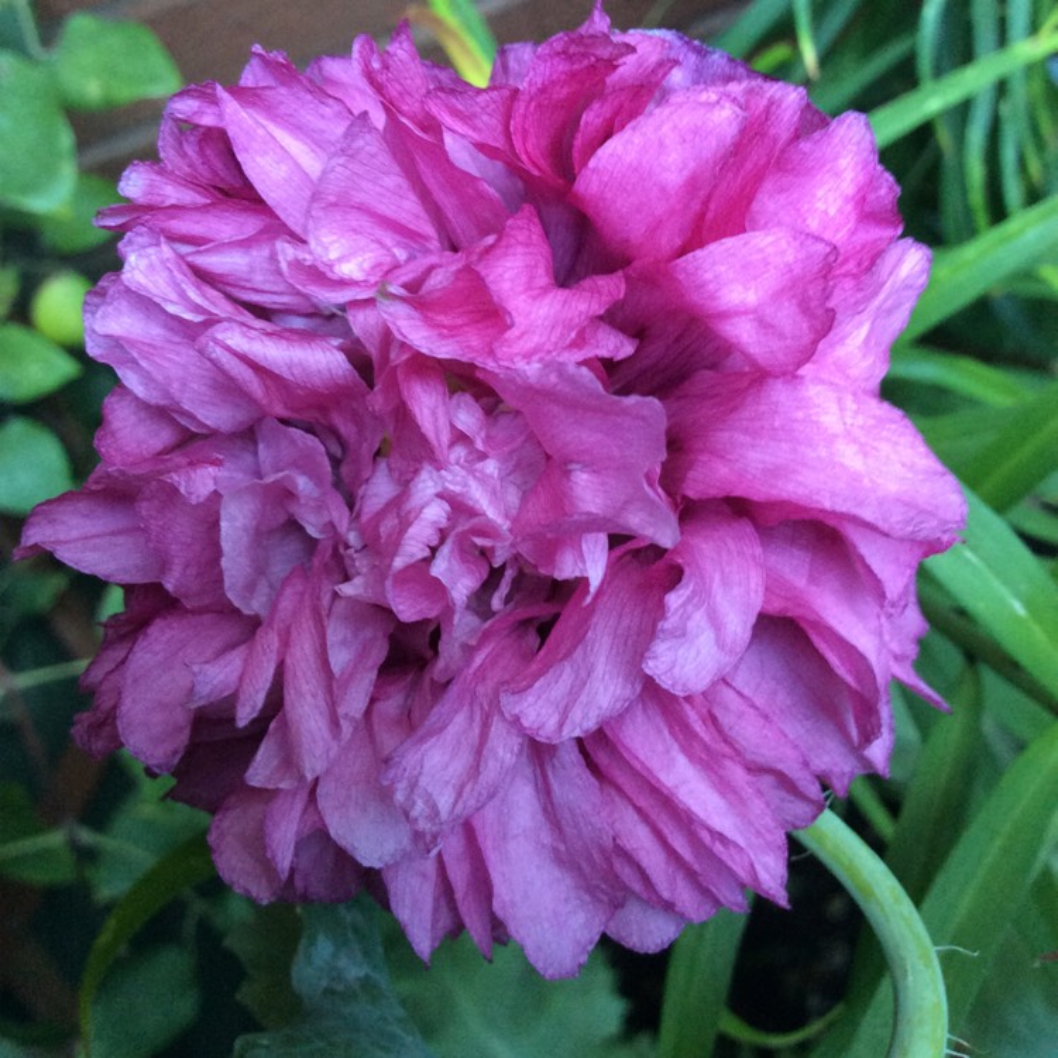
### What's the actual width across the round green leaf at 110,64? [centimeters] Number only.
1.3

### How far from the magenta petal at 811,453 is the green leaf at 927,816? [centimeters] Number only.
8.7

### The small green fruit width? [centimeters] Number only.
1.2

### Estimate the camera's range to the round green leaf at 110,64. [centimeters] Number only.
23.7

### Nearer to camera: the small green fruit, or the green leaf at 927,816?
green leaf

